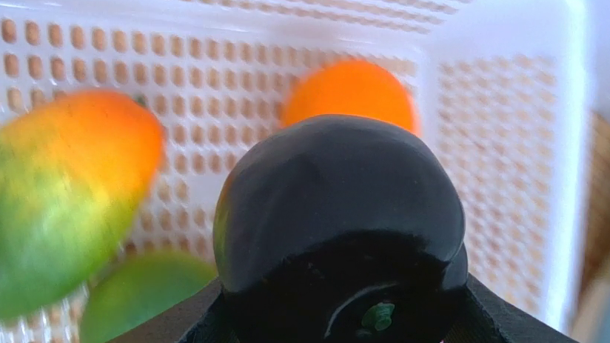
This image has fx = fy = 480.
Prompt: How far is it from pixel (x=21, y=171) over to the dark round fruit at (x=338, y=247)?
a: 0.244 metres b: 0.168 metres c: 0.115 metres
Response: b

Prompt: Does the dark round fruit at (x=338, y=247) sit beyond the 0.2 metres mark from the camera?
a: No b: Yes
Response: a

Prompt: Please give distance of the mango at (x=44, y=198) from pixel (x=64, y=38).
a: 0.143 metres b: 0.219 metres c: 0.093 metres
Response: c

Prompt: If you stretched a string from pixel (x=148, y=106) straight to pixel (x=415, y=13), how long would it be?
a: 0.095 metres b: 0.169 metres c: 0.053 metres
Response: b

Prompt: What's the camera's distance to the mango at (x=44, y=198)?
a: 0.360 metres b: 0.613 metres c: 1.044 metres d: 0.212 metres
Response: d

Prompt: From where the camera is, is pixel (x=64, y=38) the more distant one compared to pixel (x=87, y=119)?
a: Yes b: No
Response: a

